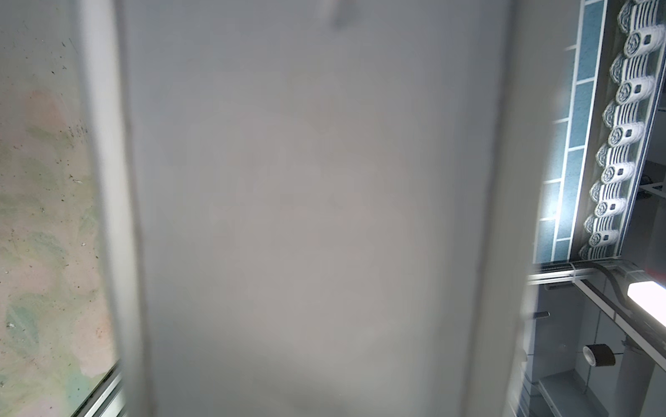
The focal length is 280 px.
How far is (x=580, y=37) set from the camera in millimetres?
588

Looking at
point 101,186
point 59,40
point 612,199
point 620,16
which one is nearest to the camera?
point 101,186

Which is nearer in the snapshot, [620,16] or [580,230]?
[620,16]

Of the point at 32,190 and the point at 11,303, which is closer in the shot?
the point at 11,303

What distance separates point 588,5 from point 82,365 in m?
0.957

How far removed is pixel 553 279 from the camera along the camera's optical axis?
77.1 centimetres

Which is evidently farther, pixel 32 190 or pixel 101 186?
pixel 32 190

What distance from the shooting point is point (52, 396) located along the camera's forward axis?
0.275m

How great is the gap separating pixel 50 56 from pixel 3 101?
0.311 ft

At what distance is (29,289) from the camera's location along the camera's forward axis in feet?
0.903

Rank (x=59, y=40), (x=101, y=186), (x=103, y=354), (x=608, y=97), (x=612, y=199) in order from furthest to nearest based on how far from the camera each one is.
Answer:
(x=612, y=199)
(x=608, y=97)
(x=59, y=40)
(x=103, y=354)
(x=101, y=186)

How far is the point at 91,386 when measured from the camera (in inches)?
12.40

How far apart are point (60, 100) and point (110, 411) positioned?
15.29 inches

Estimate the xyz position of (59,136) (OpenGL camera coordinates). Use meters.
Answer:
(-0.353, 0.087, -0.340)

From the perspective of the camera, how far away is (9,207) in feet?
0.897

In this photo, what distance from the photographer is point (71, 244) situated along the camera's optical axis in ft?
1.074

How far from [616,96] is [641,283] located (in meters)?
0.373

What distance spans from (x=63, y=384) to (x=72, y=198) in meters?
0.210

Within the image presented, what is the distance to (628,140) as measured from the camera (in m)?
0.650

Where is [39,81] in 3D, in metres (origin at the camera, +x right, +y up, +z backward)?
(-0.365, 0.148, -0.329)

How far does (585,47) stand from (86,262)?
903 mm

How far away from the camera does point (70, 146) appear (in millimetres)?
350

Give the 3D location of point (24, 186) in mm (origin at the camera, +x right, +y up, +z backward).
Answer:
(-350, 25, -292)
